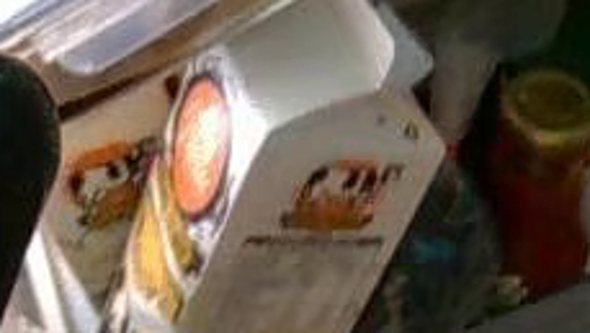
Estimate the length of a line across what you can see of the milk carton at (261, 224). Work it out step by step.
True span ≈ 8.9 cm
Edge pixels: (150, 169), (373, 281)
Apparent span = sqrt((373 - 150)^2 + (281 - 169)^2) = 250 px
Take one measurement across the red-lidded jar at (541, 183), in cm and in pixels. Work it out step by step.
True span ≈ 3.6 cm
Edge pixels: (489, 178), (584, 187)
Apparent span = sqrt((584 - 489)^2 + (187 - 178)^2) = 95 px
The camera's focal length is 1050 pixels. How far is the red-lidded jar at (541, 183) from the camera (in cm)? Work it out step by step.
Depth = focal length * true span / apparent span = 1050 * 3.6 / 95 = 39.8 cm
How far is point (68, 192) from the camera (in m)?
0.402
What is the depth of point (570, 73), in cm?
40.5
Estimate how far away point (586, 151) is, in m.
0.383
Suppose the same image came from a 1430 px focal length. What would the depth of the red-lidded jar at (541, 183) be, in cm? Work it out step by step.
Depth = focal length * true span / apparent span = 1430 * 3.6 / 95 = 54.2 cm
